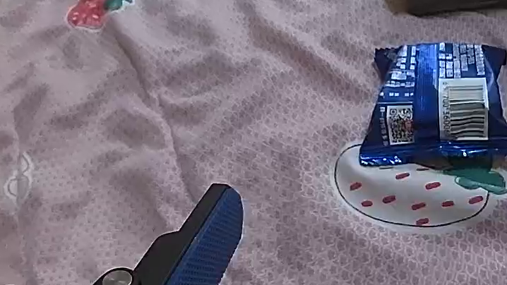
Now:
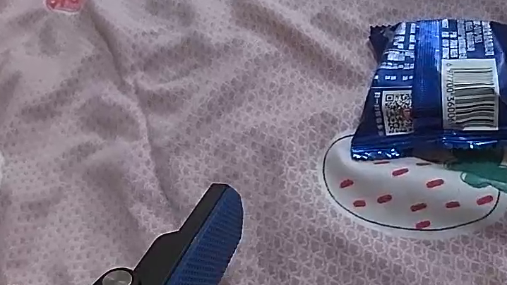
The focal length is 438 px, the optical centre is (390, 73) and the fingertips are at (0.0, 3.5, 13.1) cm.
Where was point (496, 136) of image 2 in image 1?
[486, 145]
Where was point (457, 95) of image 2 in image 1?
[452, 109]
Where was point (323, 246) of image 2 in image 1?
[336, 240]
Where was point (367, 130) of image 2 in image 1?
[373, 140]
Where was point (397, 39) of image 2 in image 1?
[399, 60]
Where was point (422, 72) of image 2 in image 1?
[421, 89]
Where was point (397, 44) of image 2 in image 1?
[399, 65]
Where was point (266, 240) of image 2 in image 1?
[285, 235]
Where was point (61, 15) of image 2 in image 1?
[84, 32]
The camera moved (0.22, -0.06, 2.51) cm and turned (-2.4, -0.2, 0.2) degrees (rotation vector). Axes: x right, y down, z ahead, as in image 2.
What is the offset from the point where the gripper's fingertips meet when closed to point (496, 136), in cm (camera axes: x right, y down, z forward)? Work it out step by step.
Same point in image 1: (486, 145)
Lens distortion: small
With the camera's turn undone = (486, 145) rotated by (2.4, 0.2, -0.2) degrees = (487, 126)
Parallax in y = 126 − 136 = -10 px
Pixels from centre = 126 − 73 = 53 px
Depth = (focal length × move down − pixels from centre × move ahead) ÷ parallax = (438 × (-0.06) − 53 × 2.51) ÷ (-10) = (-26.28 − 133.03) ÷ (-10) = -159.31 ÷ (-10) = 15.9 cm
Right of the camera ≈ 4.0 cm
Down from the camera ≈ 2.4 cm
From the fingertips = (right, down, depth) − fingertips = (4.0, 2.4, 15.9) − (0.0, 3.5, 13.1) = (4.0, -1.1, 2.8) cm
Is that point where the fingertips would close? no
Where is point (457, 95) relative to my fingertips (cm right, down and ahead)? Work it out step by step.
Same point in image 1: (452, 109)
Lens distortion: small
With the camera's turn undone = (452, 109) rotated by (2.4, 0.2, -0.2) degrees = (453, 90)
Parallax in y = 90 − 95 = -5 px, too small to triangulate
Depth ≈ 16.0 cm
Right of the camera = (x − centre x) × depth ÷ focal length = (457 − 390) × 16.0 ÷ 438 = 2.4 cm
Down from the camera = (y − centre y) × depth ÷ focal length = (95 − 73) × 16.0 ÷ 438 = 0.8 cm
From the fingertips = (right, down, depth) − fingertips = (2.4, 0.8, 16.0) − (0.0, 3.5, 13.1) = (2.4, -2.7, 2.9) cm
Is that point where the fingertips would close? no
